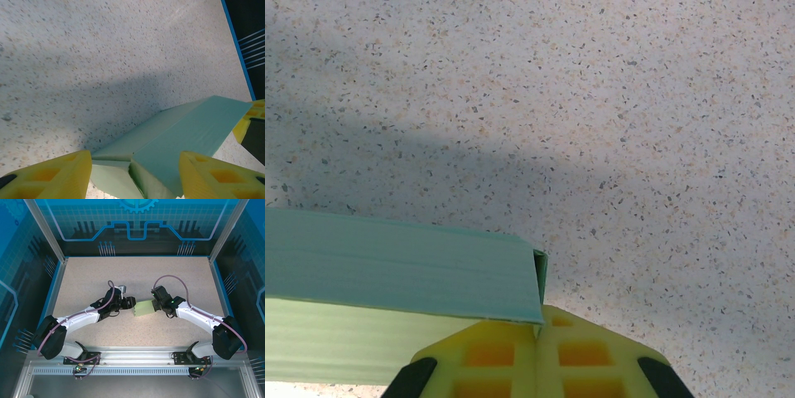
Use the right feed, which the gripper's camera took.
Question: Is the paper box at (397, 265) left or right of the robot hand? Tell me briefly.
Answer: Should be left.

